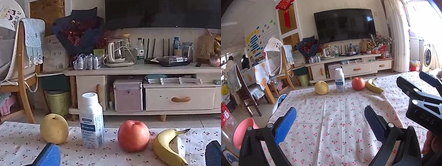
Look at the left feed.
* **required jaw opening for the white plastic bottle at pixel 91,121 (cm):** 6
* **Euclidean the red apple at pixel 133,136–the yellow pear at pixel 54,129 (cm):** 21
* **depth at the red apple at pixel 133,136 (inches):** 17
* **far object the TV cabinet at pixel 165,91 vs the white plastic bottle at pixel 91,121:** TV cabinet
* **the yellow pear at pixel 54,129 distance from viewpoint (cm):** 47
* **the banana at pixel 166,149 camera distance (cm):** 41
